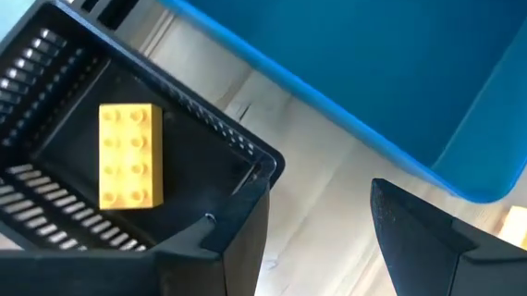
For pointing at the black bin at pixel [55, 92], the required shift in the wrist image is up.
I need to move sideways to line up with the black bin at pixel [55, 92], and the move is 0.16 m left.
The separation between the fingertips and the yellow block at pixel [129, 154] measures 0.14 m.
The camera sees the black bin at pixel [55, 92] at a depth of 0.19 m.
